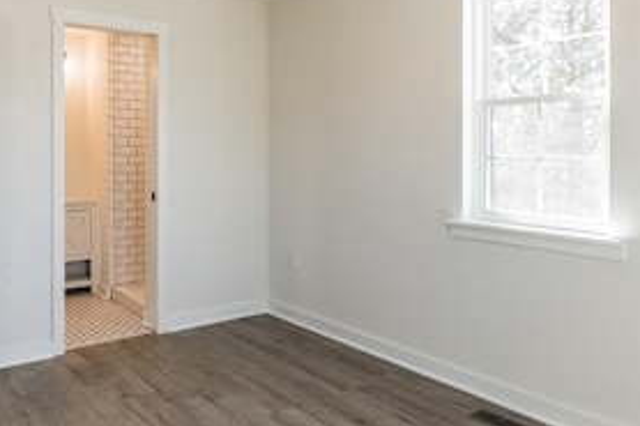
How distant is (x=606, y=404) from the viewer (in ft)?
9.00

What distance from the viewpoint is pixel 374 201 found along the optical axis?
392cm

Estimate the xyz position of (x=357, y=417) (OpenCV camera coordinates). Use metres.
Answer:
(0.19, 0.98, 3.07)

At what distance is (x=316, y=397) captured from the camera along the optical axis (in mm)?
3313

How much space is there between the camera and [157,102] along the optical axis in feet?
14.1

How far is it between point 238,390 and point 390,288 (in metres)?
1.10

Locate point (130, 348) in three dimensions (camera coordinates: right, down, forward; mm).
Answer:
(-1243, 867, 4103)

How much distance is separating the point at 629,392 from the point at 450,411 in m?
0.85

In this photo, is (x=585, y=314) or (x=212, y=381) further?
(x=212, y=381)

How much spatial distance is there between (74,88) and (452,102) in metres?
3.94

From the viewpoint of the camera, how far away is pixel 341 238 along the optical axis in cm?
421

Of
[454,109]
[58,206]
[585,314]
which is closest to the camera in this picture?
[585,314]

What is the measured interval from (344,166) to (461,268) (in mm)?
1162

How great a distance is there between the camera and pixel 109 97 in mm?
5256

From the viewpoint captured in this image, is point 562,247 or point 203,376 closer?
point 562,247

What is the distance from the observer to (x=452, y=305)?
343 centimetres

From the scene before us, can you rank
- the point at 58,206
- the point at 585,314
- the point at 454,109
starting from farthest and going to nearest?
1. the point at 58,206
2. the point at 454,109
3. the point at 585,314

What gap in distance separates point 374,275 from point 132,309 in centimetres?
217

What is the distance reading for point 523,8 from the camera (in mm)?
2986

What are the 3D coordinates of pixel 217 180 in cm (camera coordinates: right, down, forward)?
(-78, -26, 464)

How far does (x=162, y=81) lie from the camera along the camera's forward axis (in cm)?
426

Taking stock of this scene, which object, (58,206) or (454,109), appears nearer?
(454,109)

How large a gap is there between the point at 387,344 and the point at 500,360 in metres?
0.85
